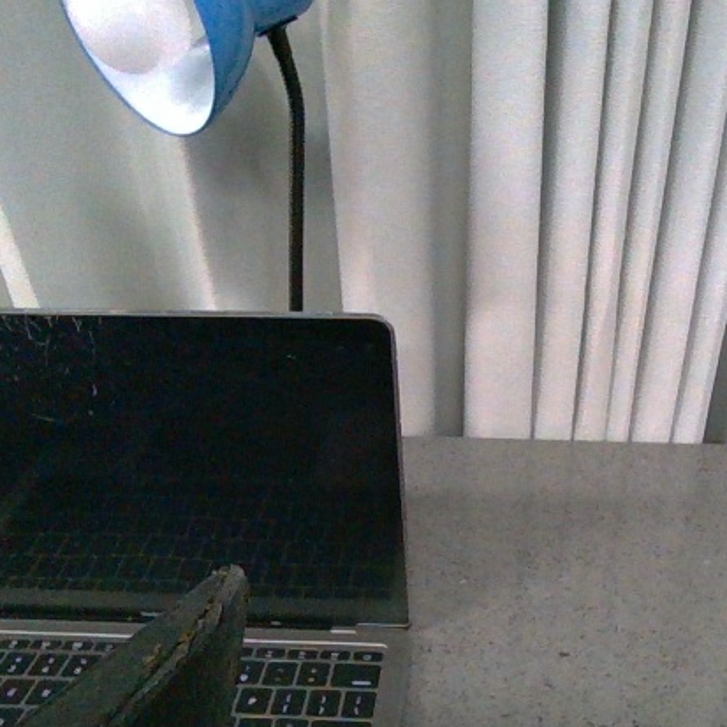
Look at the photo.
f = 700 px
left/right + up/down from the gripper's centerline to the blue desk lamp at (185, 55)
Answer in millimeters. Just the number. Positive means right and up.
[-153, 58]
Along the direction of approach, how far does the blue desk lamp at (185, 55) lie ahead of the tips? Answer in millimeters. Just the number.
331
